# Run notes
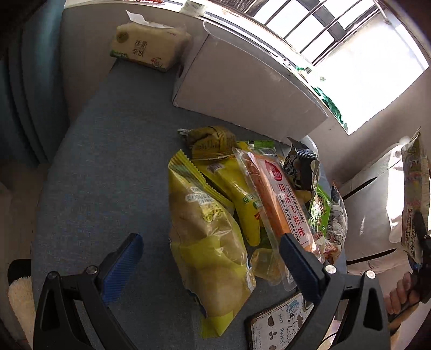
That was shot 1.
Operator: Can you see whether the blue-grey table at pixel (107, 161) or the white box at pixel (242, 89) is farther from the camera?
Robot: the white box
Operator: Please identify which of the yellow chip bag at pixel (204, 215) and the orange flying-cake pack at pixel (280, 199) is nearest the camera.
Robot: the yellow chip bag
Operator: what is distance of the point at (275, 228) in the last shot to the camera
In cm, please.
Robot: 14.4 cm
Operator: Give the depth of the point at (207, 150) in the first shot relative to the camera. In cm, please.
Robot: 17.2 cm
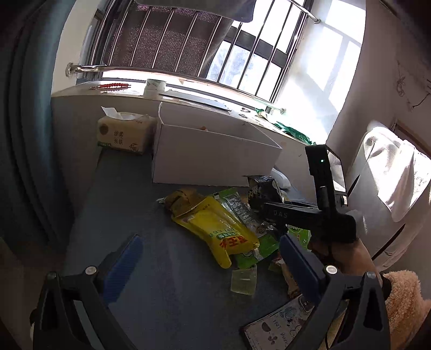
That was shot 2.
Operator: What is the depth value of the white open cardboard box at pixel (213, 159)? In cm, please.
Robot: 32.4 cm
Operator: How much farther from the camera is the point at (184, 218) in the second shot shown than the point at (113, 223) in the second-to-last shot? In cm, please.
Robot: 13.3 cm
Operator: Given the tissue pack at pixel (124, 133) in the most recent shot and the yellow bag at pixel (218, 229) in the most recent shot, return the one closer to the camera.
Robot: the yellow bag
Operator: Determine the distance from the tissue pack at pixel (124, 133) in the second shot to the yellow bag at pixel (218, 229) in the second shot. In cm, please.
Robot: 30.2 cm
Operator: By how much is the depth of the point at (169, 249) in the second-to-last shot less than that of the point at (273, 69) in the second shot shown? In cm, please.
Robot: 73.0 cm
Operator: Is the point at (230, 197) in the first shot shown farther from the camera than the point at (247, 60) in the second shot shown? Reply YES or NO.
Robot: NO
